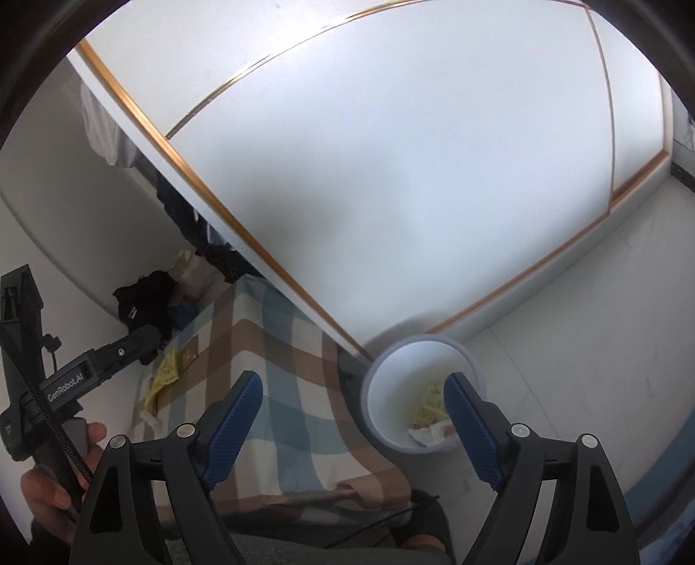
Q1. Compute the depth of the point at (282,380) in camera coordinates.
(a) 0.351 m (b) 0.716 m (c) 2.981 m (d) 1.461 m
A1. (a)

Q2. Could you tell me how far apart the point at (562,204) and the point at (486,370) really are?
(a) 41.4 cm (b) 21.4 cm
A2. (a)

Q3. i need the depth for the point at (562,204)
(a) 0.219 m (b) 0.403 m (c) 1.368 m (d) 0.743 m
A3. (b)

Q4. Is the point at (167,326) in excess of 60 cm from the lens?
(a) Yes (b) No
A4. (a)

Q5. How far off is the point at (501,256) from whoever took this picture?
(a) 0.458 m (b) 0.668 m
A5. (a)

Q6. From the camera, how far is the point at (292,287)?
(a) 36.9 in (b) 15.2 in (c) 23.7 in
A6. (b)

